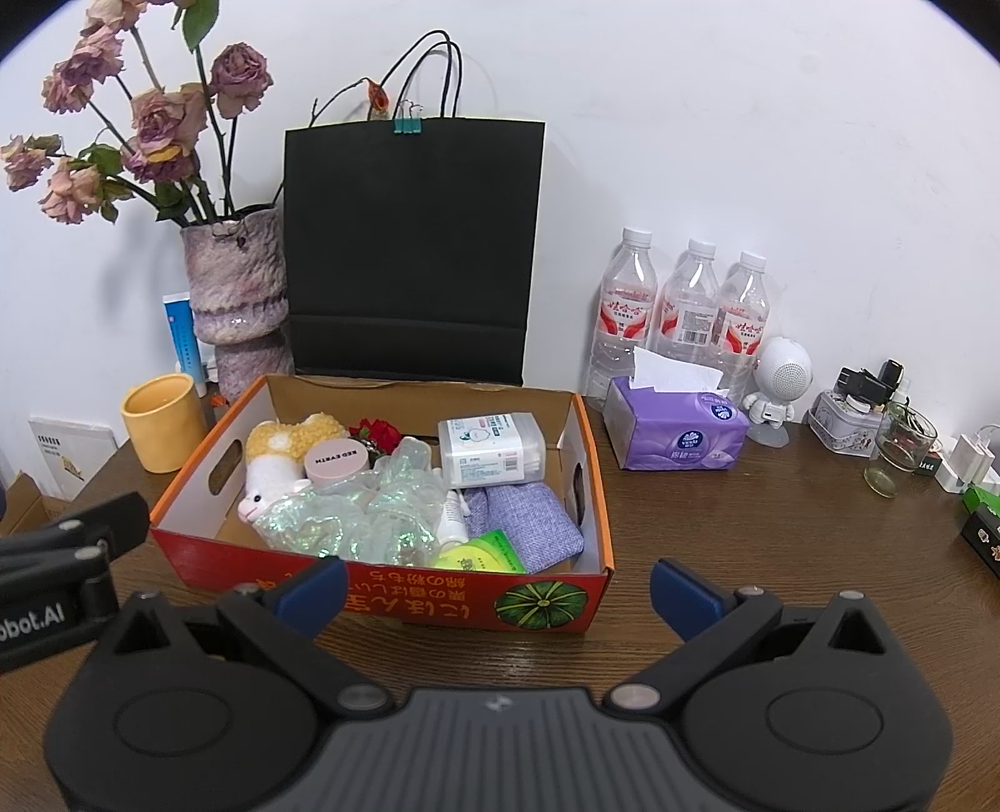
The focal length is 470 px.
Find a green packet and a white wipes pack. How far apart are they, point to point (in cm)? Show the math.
Green packet: at (481, 555), depth ≈ 32.5 cm
White wipes pack: at (491, 450), depth ≈ 36.2 cm
Gap in the image plane ≈ 7.5 cm
Depth gap = 36.2 − 32.5 = 3.7 cm
Total distance = √(gap in the image plane² + depth gap²) = √(7.5² + 3.7²) = 8.4 cm
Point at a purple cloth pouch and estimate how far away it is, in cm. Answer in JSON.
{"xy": [522, 521], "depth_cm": 35.4}
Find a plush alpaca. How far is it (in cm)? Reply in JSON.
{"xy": [271, 462], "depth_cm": 36.2}
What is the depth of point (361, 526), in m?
0.312
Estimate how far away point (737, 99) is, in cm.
36.0
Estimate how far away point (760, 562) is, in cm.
37.0
